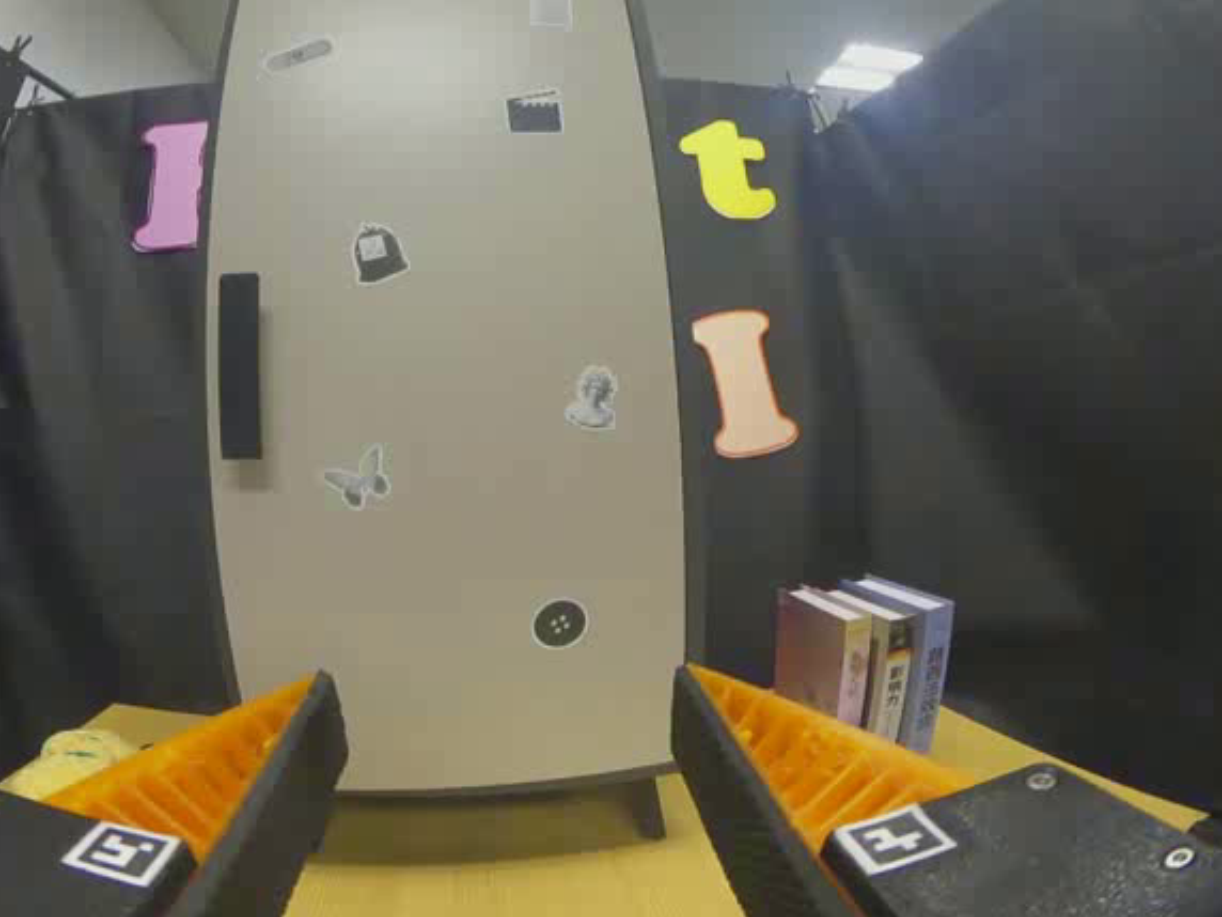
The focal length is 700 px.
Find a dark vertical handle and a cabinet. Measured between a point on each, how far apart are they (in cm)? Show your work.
Dark vertical handle: at (238, 364), depth ≈ 47.1 cm
Cabinet: at (453, 400), depth ≈ 49.2 cm
Offset across the image ≈ 15.7 cm
Depth offset = 49.2 - 47.1 = 2.1 cm
Straight-line distance = √(offset across the image² + depth offset²) = √(15.7² + 2.1²) = 15.8 cm
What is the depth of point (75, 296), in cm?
122.4
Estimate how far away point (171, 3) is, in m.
2.260
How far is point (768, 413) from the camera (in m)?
1.402
